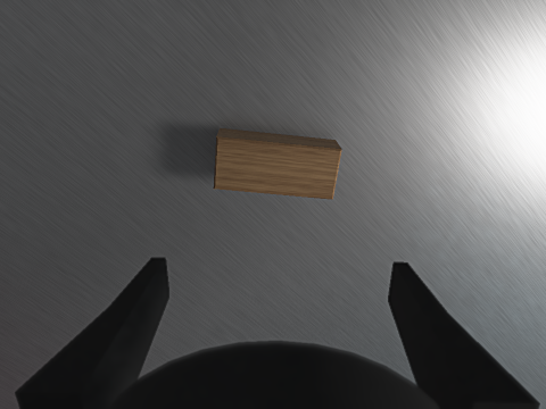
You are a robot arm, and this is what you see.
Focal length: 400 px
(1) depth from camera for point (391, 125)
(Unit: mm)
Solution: 283 mm
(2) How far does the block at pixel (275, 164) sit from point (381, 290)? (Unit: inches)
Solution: 6.0 in
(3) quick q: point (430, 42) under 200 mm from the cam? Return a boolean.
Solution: false
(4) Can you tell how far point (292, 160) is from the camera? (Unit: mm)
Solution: 262 mm
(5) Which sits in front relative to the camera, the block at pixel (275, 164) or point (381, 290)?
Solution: the block at pixel (275, 164)
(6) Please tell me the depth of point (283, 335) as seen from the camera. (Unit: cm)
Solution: 35.3 cm
